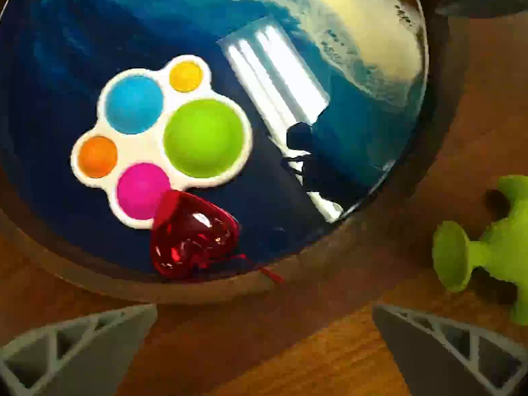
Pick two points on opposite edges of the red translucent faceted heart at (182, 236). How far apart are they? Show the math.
Actual size ~ 6.0 cm
Edges: (151, 229), (234, 250)
Size in the image = sqrt((234 - 151)**2 + (250 - 229)**2) = 86 px
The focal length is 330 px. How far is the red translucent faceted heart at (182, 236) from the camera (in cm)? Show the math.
Distance = focal length * actual size / size in the image = 330 * 6.0 / 86 = 23.0 cm
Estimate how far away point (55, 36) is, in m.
0.264
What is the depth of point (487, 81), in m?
0.263
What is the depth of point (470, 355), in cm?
7.1
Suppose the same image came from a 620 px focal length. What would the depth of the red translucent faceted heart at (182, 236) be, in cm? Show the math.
Distance = focal length * actual size / size in the image = 620 * 6.0 / 86 = 43.3 cm
